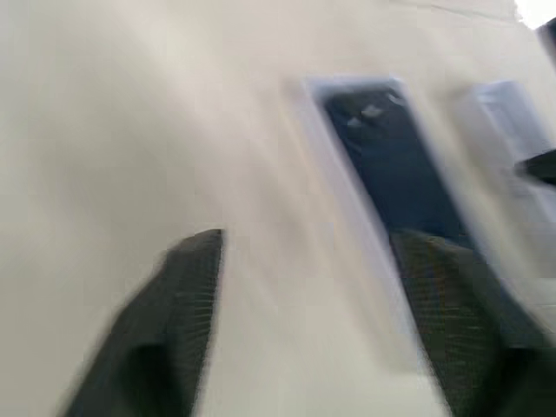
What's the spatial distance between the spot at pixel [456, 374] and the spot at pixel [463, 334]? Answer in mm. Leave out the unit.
9
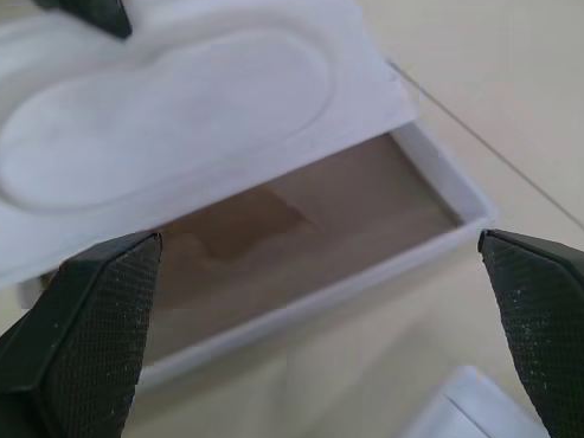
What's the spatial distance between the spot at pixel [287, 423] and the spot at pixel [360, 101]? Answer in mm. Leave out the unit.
111
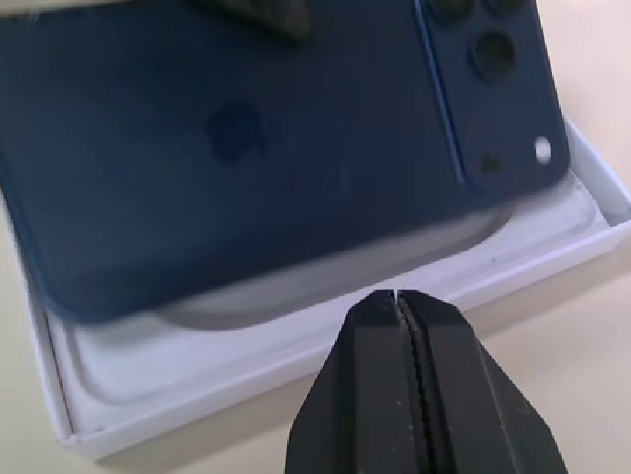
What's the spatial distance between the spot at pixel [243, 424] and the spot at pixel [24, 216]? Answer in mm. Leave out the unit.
75
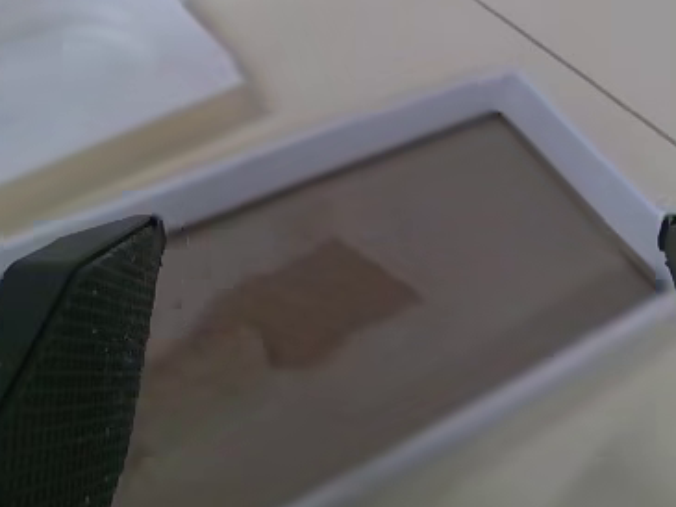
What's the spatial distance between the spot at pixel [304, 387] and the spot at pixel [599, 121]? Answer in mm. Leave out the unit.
140
